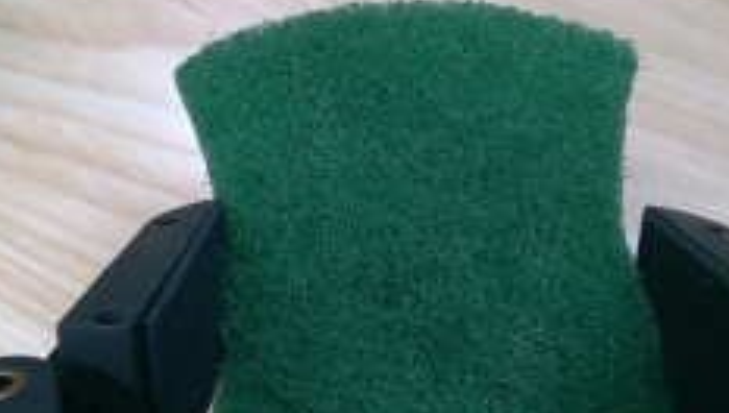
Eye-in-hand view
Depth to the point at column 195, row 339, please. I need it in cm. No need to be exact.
About 8 cm.
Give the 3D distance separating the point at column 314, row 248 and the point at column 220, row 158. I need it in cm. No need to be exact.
Somewhere around 2 cm.
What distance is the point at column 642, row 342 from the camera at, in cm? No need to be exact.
That's 9 cm.
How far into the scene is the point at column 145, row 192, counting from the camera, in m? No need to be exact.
Somewhere near 0.16 m.
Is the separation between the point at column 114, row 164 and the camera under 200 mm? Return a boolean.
True
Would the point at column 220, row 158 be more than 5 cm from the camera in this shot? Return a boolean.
True
